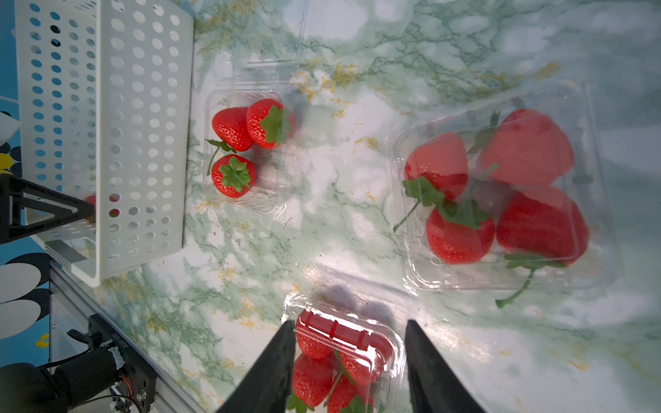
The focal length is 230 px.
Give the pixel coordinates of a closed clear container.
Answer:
(344, 342)

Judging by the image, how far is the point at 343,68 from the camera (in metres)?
0.194

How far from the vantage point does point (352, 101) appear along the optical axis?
193mm

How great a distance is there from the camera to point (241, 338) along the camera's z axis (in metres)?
0.274

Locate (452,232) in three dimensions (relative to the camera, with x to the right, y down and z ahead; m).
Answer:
(0.064, 0.017, 0.136)

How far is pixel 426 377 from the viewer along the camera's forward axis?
69mm

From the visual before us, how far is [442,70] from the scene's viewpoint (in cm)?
16.4

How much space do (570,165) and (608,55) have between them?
68 mm

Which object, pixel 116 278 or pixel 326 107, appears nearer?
pixel 326 107

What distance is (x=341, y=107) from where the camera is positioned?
0.648ft

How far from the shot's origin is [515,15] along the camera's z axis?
0.479 feet

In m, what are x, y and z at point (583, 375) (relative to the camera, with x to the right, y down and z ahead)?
(0.150, 0.102, 0.144)

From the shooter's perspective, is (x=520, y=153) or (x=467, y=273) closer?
(x=520, y=153)

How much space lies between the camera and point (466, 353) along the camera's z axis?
0.169 metres

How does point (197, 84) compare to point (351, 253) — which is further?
point (197, 84)

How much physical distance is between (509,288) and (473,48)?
155mm

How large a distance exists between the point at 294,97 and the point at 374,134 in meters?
0.087

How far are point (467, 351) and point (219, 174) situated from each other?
24.9 centimetres
